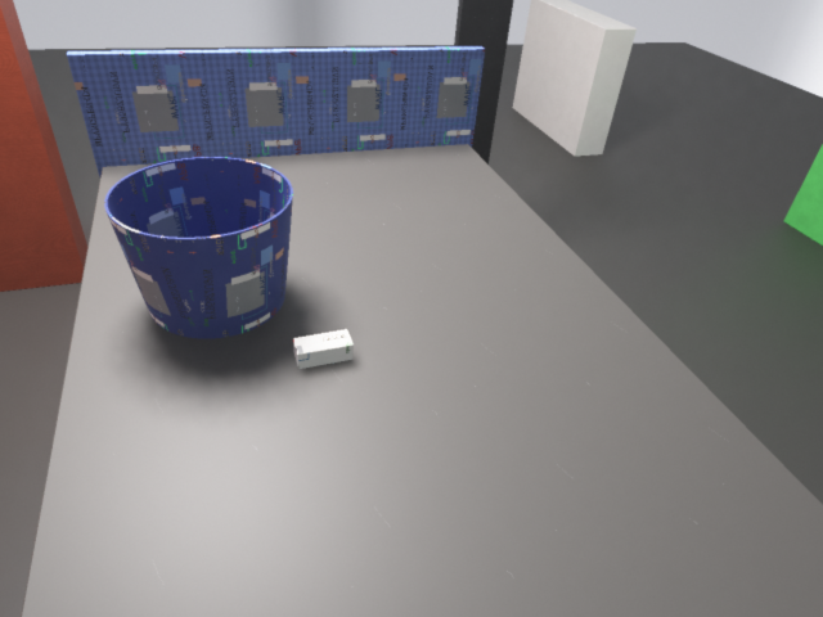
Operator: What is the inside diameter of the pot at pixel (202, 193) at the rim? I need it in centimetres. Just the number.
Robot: 23
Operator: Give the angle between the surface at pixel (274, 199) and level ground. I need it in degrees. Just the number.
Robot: 83
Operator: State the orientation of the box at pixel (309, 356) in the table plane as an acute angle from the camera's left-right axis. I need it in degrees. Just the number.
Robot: 20
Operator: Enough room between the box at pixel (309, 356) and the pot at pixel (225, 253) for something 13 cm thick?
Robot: Nope.
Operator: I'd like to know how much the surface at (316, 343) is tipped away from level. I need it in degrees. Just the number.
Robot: 2
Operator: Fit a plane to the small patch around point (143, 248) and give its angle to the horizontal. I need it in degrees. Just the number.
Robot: 84
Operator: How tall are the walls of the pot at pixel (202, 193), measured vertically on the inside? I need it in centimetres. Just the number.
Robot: 17
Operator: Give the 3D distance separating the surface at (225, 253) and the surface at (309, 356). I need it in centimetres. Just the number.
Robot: 17
